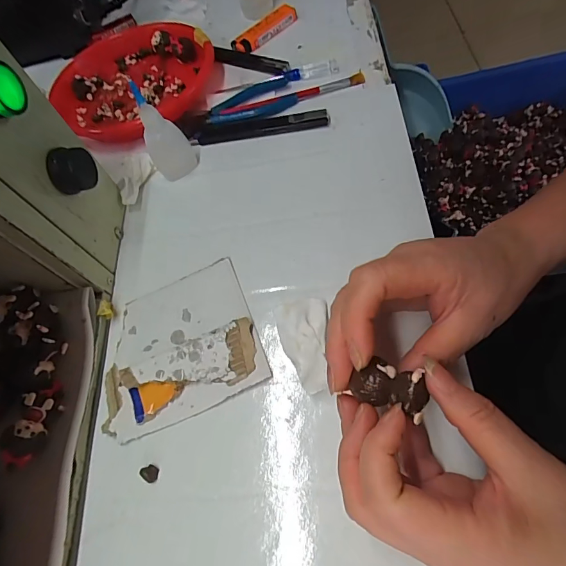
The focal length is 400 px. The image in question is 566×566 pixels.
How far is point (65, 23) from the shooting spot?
18.35 inches

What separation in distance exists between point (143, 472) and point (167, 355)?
0.248ft

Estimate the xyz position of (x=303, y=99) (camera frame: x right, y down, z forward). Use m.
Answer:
(0.020, -0.172, 0.379)

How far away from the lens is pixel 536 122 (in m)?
0.77

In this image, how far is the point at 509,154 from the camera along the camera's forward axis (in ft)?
2.17

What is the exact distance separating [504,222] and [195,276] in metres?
0.22

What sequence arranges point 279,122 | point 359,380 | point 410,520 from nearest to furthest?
1. point 410,520
2. point 359,380
3. point 279,122

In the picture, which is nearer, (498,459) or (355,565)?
(498,459)

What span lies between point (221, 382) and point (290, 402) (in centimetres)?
4.9

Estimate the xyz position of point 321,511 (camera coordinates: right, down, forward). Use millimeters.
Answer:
(23, 133, 230)

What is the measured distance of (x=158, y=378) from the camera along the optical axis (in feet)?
0.90

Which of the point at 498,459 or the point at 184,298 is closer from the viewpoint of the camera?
the point at 498,459

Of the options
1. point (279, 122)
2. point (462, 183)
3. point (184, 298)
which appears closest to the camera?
point (184, 298)

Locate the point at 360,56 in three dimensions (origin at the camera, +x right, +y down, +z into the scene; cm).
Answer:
(7.7, -22.5, 40.3)

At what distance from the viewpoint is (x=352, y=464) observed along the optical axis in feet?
0.62

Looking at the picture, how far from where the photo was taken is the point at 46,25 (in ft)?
1.52

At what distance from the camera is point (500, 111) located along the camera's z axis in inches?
30.91

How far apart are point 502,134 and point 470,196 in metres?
0.15

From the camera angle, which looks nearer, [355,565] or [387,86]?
[355,565]

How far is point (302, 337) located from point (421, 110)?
0.67m

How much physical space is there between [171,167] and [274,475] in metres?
0.27

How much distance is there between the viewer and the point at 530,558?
6.02 inches

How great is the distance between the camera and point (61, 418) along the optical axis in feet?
0.87
